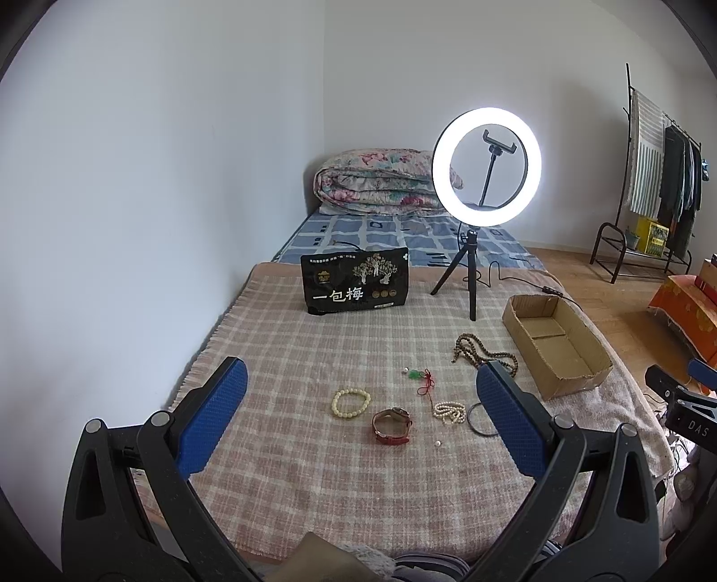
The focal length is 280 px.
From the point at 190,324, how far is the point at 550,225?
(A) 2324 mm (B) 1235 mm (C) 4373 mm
A
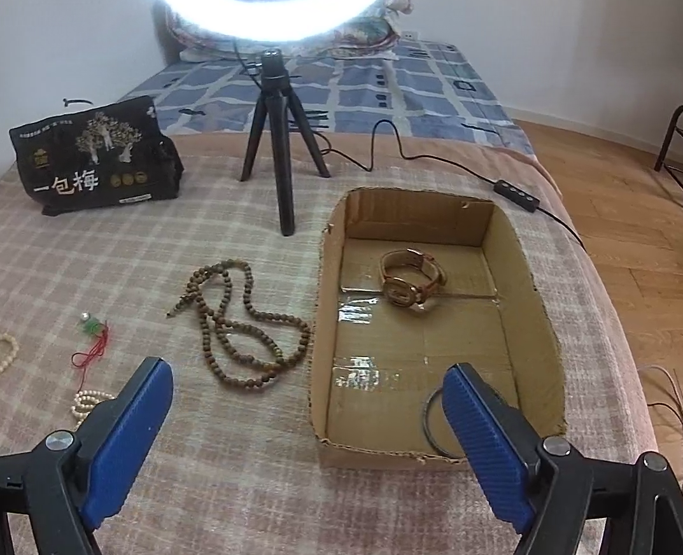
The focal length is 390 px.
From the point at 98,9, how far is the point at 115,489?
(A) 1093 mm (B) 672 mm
A
